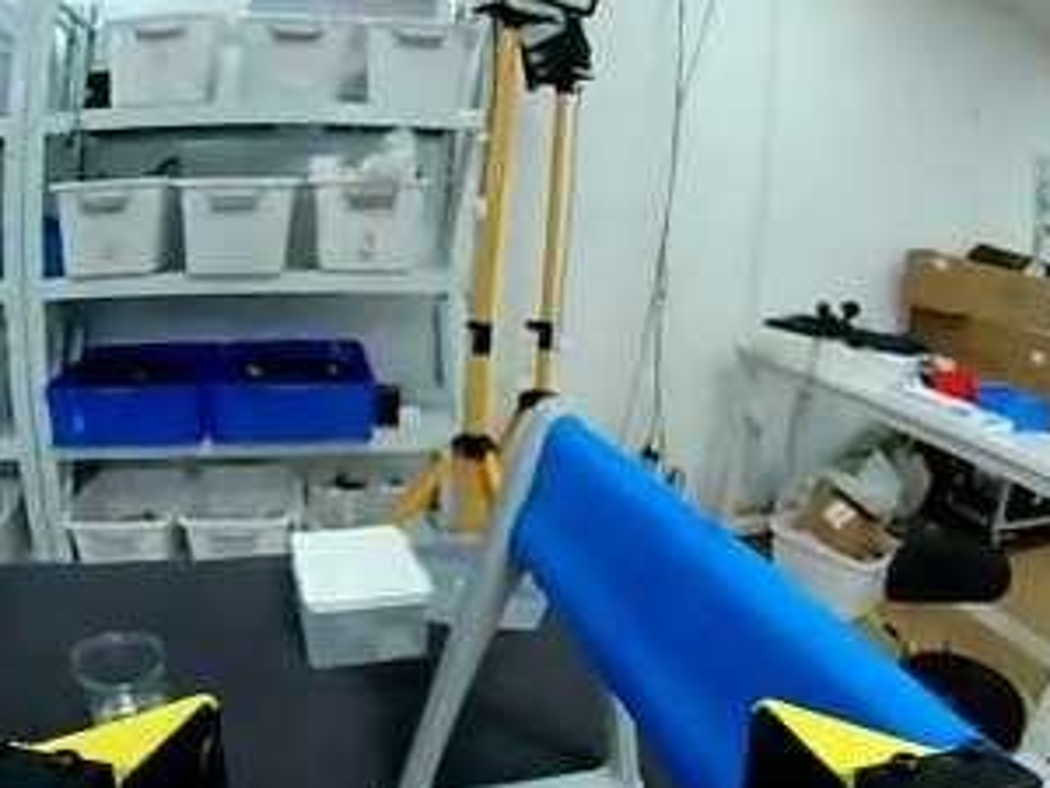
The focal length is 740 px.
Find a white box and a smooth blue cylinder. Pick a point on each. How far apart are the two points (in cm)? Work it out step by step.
White box: at (362, 586), depth ≈ 58.6 cm
Smooth blue cylinder: at (687, 635), depth ≈ 21.6 cm
Difference across the image ≈ 17.3 cm
Depth difference = 58.6 − 21.6 = 37.0 cm
Straight-line distance = √(difference across the image² + depth difference²) = √(17.3² + 37.0²) = 40.8 cm
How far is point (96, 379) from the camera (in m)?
1.859
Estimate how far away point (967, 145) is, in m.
2.853
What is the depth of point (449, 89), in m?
1.684
